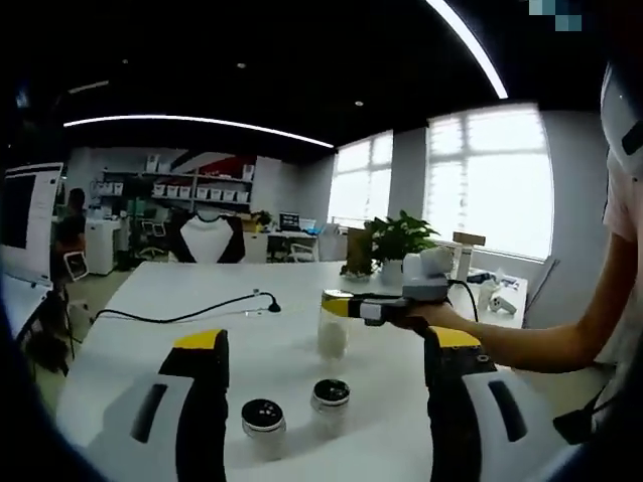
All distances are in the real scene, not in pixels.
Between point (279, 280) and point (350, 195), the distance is 143 in.
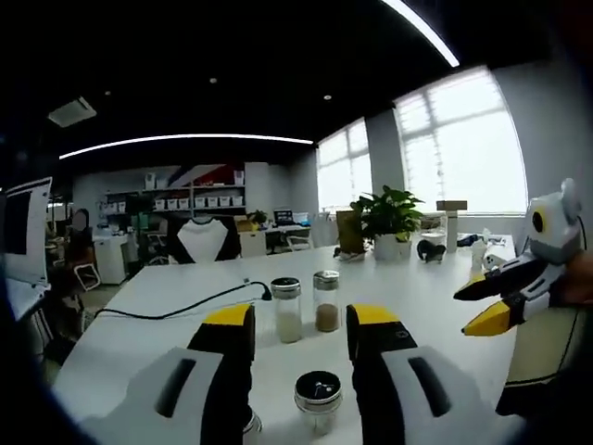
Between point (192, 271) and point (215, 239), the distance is 13 in.
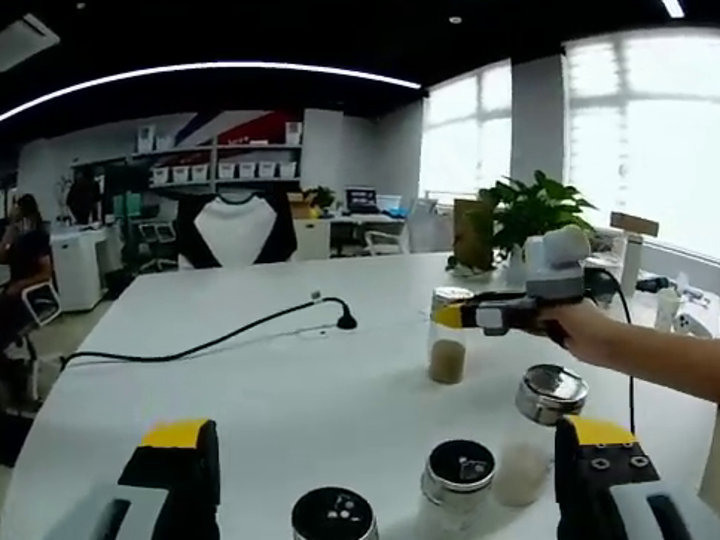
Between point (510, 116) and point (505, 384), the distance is 123 in.
